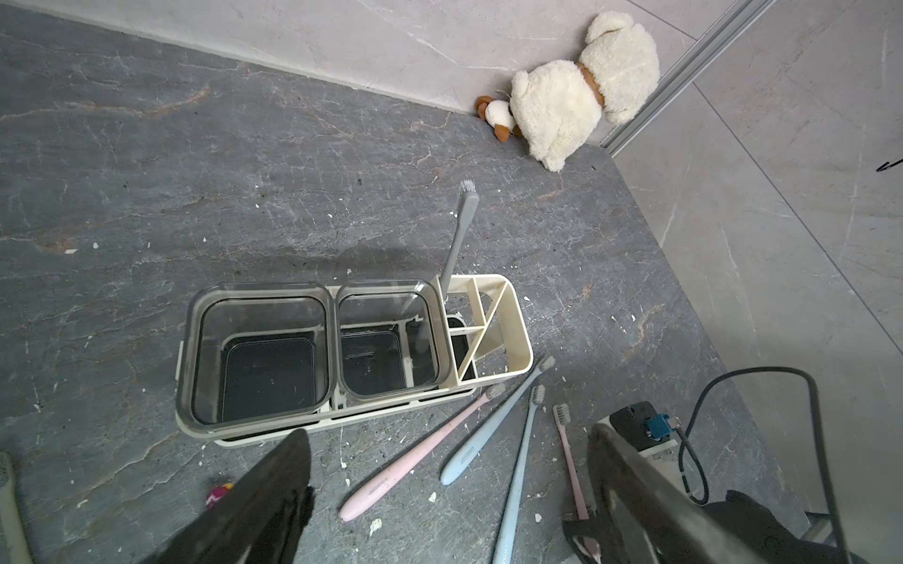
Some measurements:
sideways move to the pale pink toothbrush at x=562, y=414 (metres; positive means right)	0.132
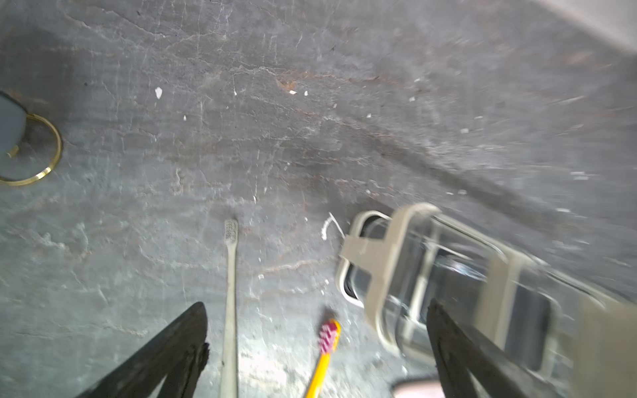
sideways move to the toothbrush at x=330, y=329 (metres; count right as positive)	0.011
